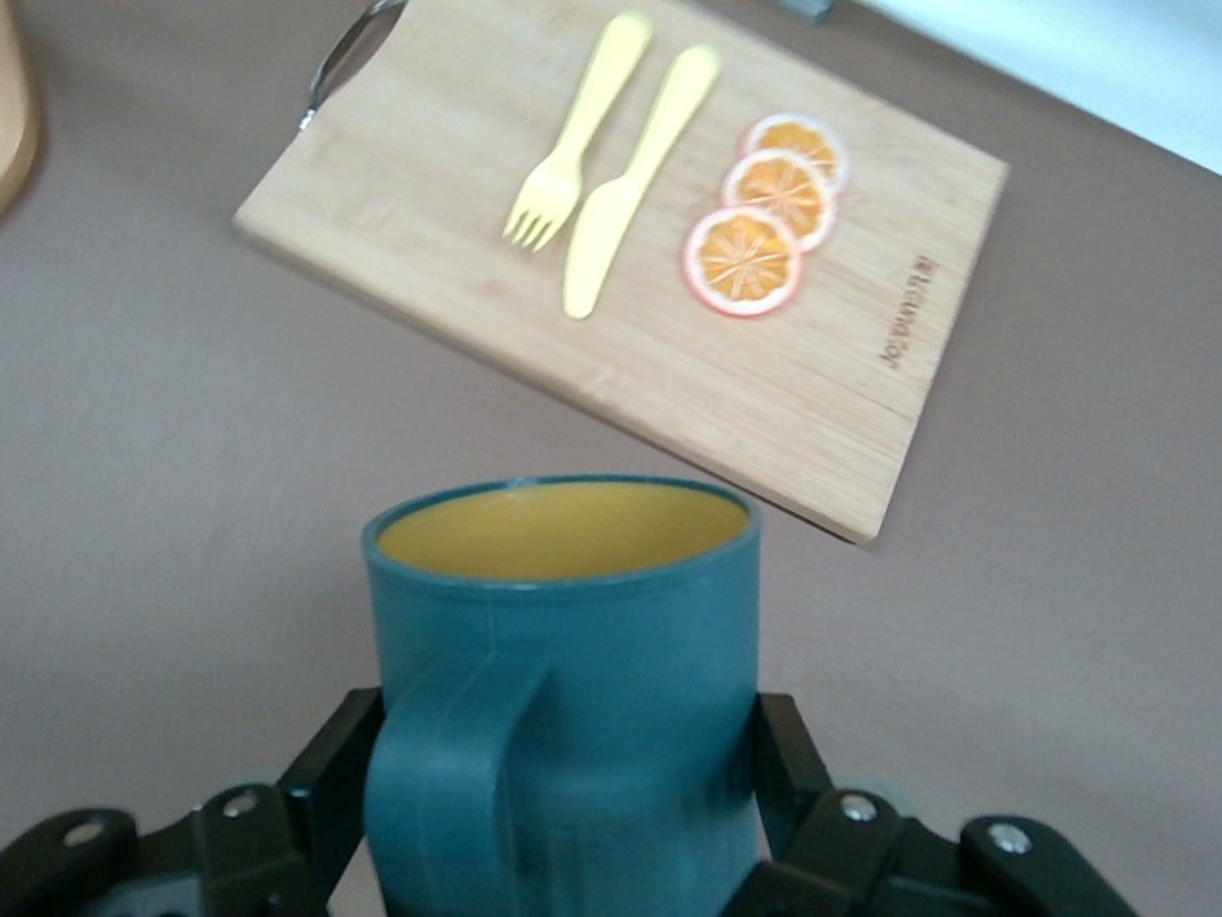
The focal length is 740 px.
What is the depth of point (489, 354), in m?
0.336
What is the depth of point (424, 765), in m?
0.101
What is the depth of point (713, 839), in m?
0.133
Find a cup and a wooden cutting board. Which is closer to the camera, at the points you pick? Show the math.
Cup: pixel (566, 621), depth ≈ 11.5 cm
Wooden cutting board: pixel (795, 402), depth ≈ 34.8 cm
Comparison: 11.5 < 34.8
Closer: cup
